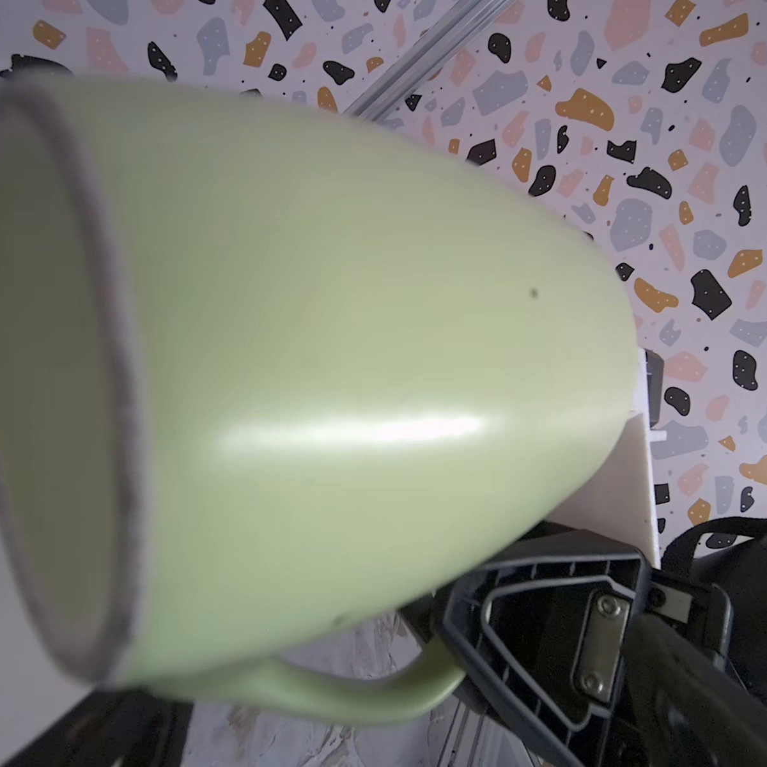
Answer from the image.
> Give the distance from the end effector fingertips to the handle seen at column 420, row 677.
11 millimetres
